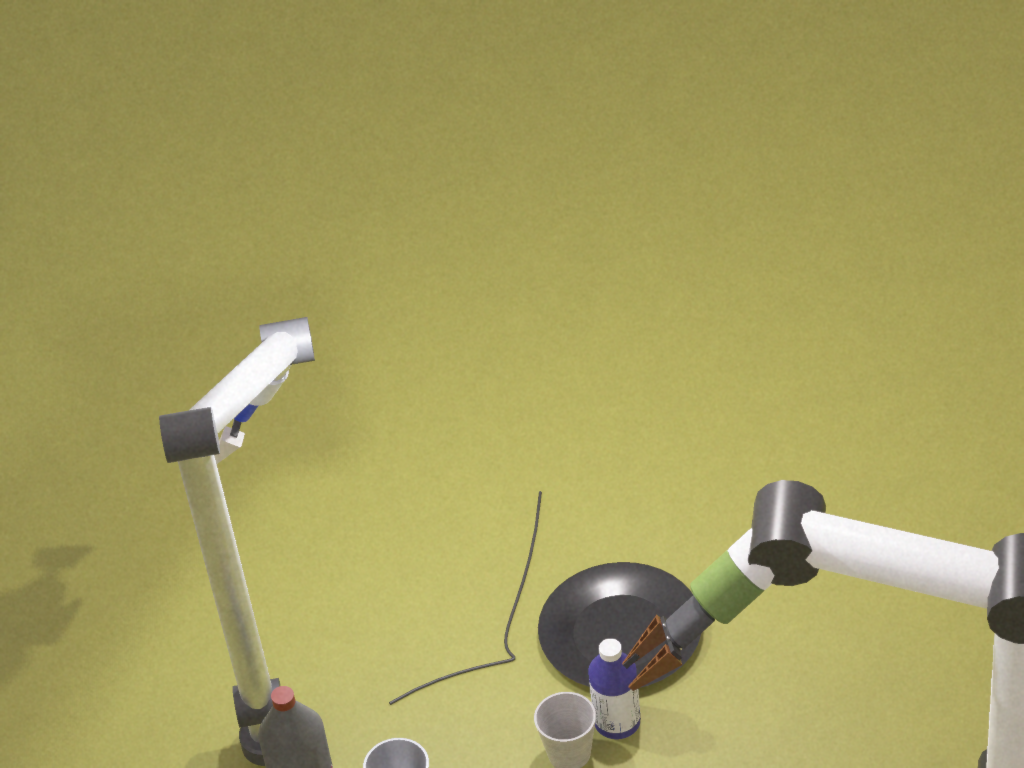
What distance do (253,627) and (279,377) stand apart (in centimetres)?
34.1

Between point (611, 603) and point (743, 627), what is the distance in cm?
19.8

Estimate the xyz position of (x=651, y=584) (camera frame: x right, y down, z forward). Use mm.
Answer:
(205, 295, 4212)

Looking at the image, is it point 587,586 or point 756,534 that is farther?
point 587,586

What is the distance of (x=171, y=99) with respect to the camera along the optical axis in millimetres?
5101

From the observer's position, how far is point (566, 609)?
4194 millimetres

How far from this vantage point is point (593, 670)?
3.965 meters

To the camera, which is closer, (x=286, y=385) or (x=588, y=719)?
(x=588, y=719)

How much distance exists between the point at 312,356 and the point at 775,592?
0.820 m

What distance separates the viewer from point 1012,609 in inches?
134.83

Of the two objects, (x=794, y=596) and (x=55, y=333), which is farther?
(x=55, y=333)

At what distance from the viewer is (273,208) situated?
4.875 meters

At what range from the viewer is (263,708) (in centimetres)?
398.2

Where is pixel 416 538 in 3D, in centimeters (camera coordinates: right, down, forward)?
(-14.5, 23.4, 432.9)

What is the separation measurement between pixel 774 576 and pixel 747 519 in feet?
2.170

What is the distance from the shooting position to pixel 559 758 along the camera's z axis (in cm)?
397.9

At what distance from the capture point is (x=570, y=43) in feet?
16.773

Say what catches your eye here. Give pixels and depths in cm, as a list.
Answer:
- cup (566, 728): 403.2 cm
